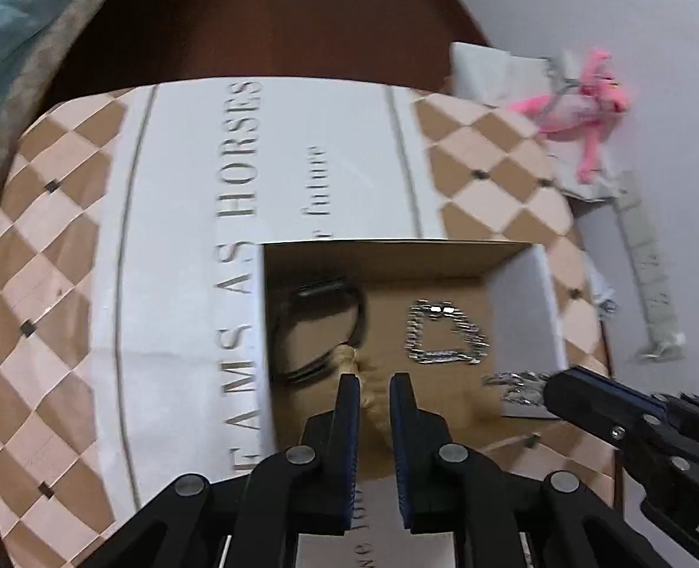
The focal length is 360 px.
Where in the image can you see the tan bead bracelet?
(353, 361)

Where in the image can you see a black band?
[321, 332]

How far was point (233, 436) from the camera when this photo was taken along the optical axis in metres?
0.207

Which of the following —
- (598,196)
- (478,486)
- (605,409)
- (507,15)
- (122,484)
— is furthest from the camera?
(507,15)

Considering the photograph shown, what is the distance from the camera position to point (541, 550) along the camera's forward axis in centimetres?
5.2

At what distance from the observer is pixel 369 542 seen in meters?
0.203

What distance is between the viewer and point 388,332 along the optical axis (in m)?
0.247

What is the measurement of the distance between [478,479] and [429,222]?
0.777ft

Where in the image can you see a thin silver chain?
(515, 382)

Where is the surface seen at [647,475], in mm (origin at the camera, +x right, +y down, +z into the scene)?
(84, 55, 66)

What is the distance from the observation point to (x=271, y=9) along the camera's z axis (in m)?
0.943

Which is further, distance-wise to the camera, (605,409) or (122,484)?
(122,484)

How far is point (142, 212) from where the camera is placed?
234 millimetres

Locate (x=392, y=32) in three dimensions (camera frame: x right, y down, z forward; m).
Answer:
(0.134, -0.871, 1.023)

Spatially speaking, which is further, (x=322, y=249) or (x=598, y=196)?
(x=598, y=196)

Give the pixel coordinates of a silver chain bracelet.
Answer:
(445, 334)

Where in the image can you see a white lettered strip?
(227, 196)

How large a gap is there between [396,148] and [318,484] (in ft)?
0.924

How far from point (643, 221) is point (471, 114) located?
1.933 ft

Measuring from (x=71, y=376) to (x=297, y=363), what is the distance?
0.165 m

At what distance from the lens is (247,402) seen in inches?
8.50

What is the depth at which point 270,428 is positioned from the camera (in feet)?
0.496

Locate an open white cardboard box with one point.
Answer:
[546,311]
